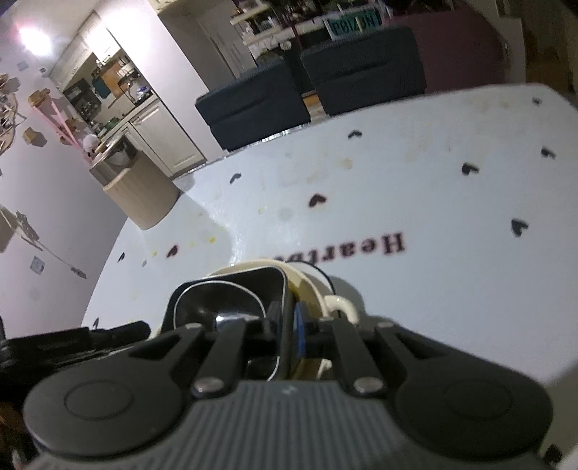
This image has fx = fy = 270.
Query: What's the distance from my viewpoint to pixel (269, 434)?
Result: 1.7 in.
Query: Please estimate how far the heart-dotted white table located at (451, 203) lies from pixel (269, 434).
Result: 12.8 in.
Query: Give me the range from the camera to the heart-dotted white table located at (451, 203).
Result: 11.1 in.
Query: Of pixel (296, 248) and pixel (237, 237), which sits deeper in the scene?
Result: Pixel (237, 237).
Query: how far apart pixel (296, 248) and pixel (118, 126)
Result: 105.3 in.
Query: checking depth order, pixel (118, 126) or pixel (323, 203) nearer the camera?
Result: Pixel (323, 203).
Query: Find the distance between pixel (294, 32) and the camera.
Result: 55.2 in.
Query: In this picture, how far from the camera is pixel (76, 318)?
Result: 30.4 in.
